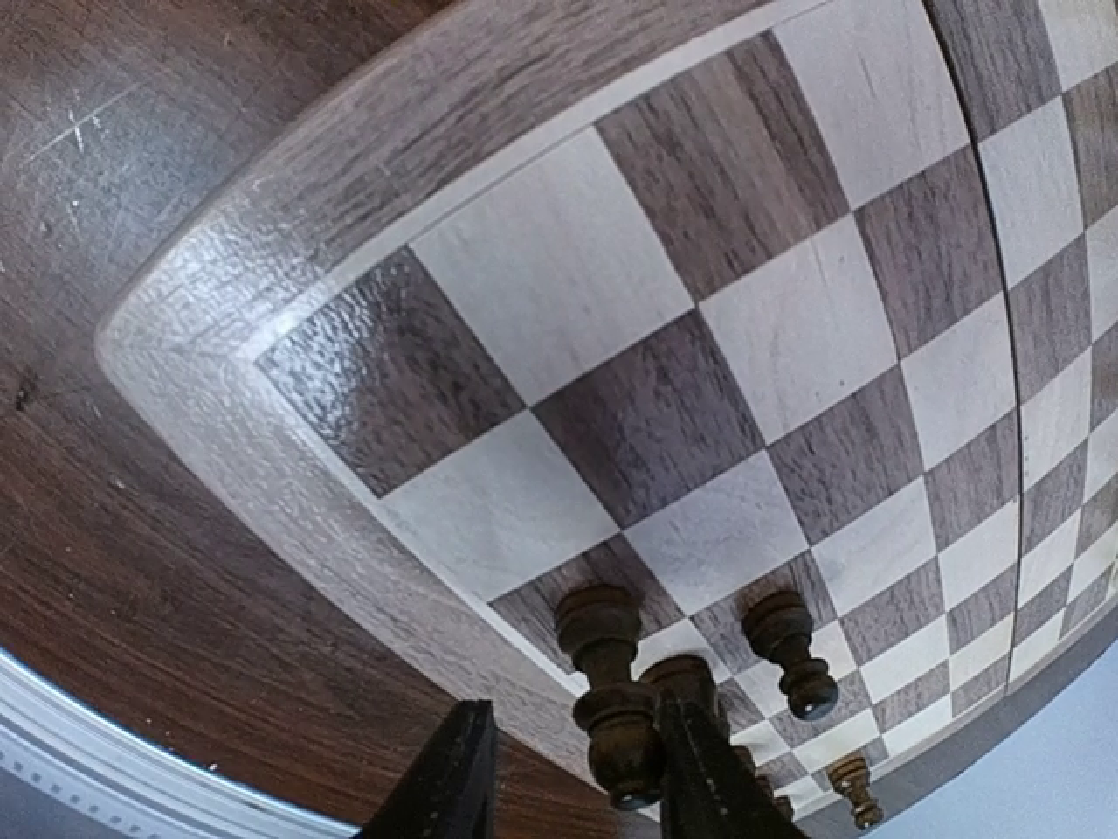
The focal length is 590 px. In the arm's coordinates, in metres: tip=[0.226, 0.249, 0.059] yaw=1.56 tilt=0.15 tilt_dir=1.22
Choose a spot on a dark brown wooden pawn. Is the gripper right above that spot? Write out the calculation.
Dark brown wooden pawn: at (778, 628)
Where the gripper would land: (577, 732)
Gap right in the picture ≈ 0.046 m
Gap up in the picture ≈ -0.003 m
Picture right, in the arm's axes = (cos(yaw), sin(yaw)) = (cos(1.56), sin(1.56)) = (0.011, 1.000)
Picture up, in the arm's axes = (-sin(yaw), cos(yaw)) = (-1.000, 0.011)
Move = gap right × picture right + gap up × picture up = 0.046 × (0.011, 1.000) + (-0.003) × (-1.000, 0.011) = (0.004, 0.046) m
Target = tip + move = (0.226, 0.249) + (0.004, 0.046) = (0.230, 0.295) m
Length of the move = √(0.004² + 0.046²) = 0.046 m
Lined up (within 0.02 m)? 0.046 ≥ 0.02, so no
